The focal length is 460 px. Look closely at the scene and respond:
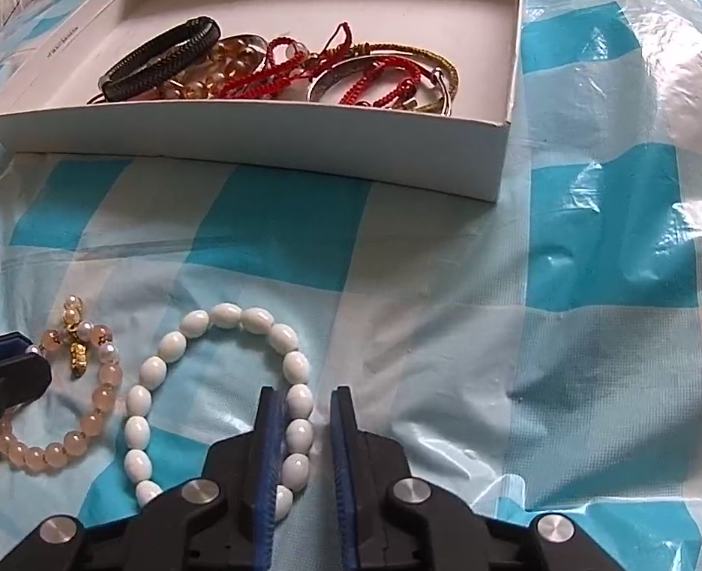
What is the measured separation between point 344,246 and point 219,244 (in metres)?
0.04

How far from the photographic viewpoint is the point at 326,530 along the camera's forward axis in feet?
0.33

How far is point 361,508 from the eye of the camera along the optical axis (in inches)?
2.99

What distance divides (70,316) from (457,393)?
13.6 centimetres

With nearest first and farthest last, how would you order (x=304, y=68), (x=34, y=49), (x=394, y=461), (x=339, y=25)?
(x=394, y=461)
(x=304, y=68)
(x=339, y=25)
(x=34, y=49)

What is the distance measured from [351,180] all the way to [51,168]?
16.7cm

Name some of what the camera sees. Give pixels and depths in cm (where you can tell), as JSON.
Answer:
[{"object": "peach strand", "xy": [79, 433]}, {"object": "shallow white cardboard box", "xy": [229, 141], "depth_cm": 16.5}, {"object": "black braided leather band", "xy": [161, 69]}]

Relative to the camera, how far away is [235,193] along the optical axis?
0.17 metres

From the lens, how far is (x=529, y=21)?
0.20 metres

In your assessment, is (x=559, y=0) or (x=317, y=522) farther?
(x=559, y=0)

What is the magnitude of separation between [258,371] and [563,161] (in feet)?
0.40

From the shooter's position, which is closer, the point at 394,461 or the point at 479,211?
the point at 394,461

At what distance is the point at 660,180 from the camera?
0.12m

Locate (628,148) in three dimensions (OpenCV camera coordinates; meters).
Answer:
(0.097, -0.047, 0.133)

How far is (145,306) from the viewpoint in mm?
145

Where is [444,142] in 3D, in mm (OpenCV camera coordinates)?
(29, -43, 134)

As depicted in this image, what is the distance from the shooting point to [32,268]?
168 millimetres

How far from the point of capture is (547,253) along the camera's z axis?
13.1 centimetres
